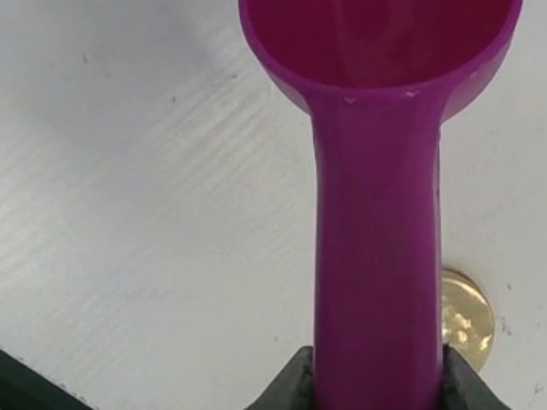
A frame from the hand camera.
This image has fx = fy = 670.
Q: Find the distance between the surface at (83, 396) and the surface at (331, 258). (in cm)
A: 21.5 centimeters
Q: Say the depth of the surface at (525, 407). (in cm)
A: 37.9 centimeters
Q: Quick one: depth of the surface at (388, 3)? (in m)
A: 0.141 meters
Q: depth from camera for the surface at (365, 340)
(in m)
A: 0.113 meters
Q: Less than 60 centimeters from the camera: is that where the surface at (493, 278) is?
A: Yes
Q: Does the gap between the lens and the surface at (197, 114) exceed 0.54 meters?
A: No
